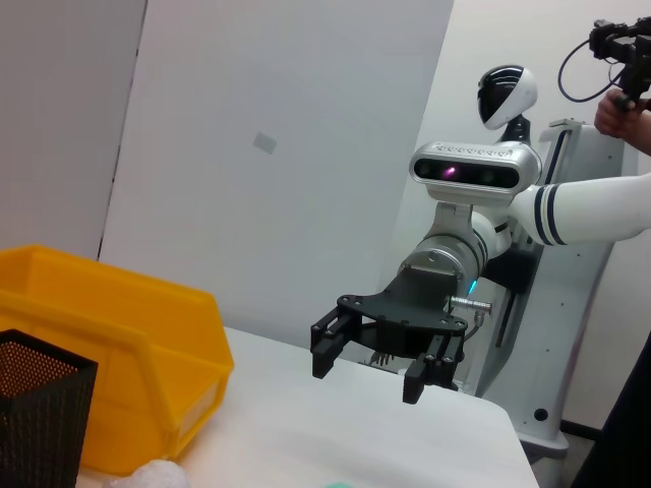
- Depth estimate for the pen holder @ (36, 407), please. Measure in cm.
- Roughly 34.8 cm from the viewpoint.
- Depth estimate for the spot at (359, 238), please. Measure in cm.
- Roughly 86.7 cm from the viewpoint.
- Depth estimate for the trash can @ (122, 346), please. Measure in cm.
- Roughly 44.4 cm from the viewpoint.
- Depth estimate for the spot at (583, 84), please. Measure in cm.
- Roughly 202.3 cm from the viewpoint.
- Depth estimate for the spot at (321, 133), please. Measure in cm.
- Roughly 84.7 cm from the viewpoint.
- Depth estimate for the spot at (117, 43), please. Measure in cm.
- Roughly 78.6 cm from the viewpoint.
